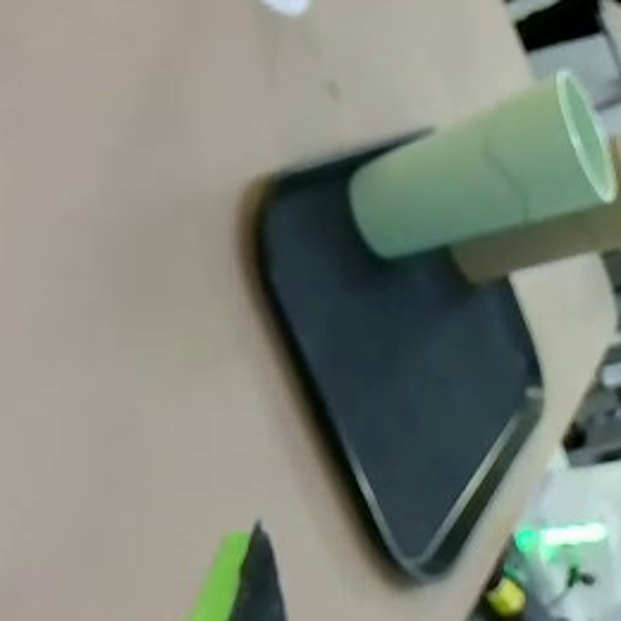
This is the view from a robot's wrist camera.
- To get to the mint cup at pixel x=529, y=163 in this view, which way must the black tray at pixel x=412, y=357 slide, left or right?
= right
- On the screen, which way vertically is the black tray at pixel x=412, y=357 from the mint cup? Up or down?
= down
- Quick one: the mint cup narrower than 40 millimetres? Reply YES or NO.
= NO
